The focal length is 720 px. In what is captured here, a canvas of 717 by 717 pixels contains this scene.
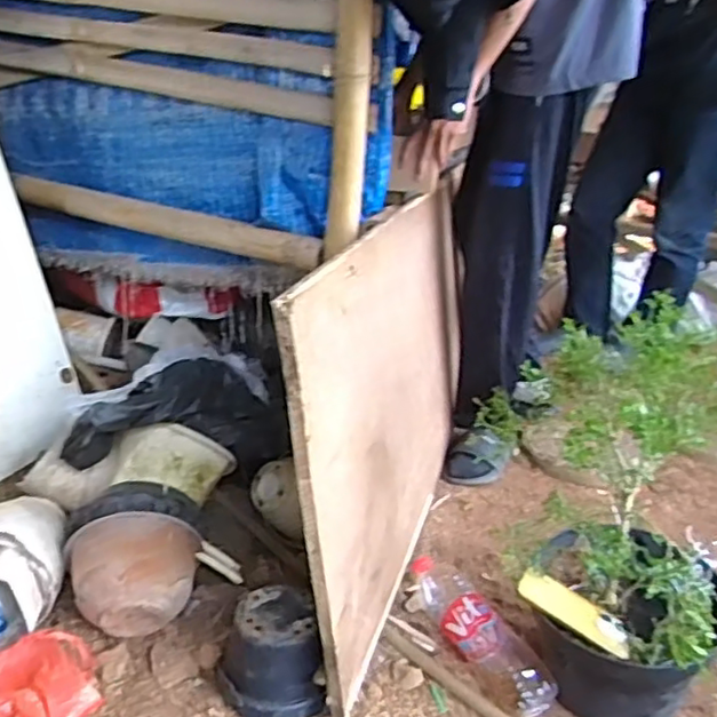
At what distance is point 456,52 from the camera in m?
1.196

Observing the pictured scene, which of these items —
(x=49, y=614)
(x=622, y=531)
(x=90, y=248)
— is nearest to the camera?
(x=622, y=531)

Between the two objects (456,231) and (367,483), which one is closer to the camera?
(367,483)

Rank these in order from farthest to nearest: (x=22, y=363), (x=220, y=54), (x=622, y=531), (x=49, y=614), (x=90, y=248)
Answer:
(x=90, y=248)
(x=22, y=363)
(x=220, y=54)
(x=49, y=614)
(x=622, y=531)

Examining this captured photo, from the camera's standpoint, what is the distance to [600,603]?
1.076 meters

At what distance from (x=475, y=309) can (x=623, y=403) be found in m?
0.723

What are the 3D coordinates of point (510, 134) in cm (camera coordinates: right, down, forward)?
(30.1, -44.4, 145.9)

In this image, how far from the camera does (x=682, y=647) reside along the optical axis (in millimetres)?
920

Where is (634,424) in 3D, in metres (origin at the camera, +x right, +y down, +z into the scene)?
(0.321, 0.078, 0.852)

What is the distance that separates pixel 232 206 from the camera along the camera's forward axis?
1532 millimetres

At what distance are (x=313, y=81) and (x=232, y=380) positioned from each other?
56.0 cm

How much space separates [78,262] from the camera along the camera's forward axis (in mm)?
1750

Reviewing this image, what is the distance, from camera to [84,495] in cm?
136.1

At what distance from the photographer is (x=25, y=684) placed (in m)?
1.035

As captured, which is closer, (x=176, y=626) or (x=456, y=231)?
(x=176, y=626)

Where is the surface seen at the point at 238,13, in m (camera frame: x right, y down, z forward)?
(-0.220, -0.632, 1.343)

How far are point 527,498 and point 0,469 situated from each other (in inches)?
44.52

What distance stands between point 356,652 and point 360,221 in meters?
0.751

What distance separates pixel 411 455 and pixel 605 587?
16.49 inches

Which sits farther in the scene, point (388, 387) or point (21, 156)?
point (21, 156)

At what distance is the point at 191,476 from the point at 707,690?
2.947 ft

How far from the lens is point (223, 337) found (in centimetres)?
179.5

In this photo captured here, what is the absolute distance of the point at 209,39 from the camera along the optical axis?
4.589 ft
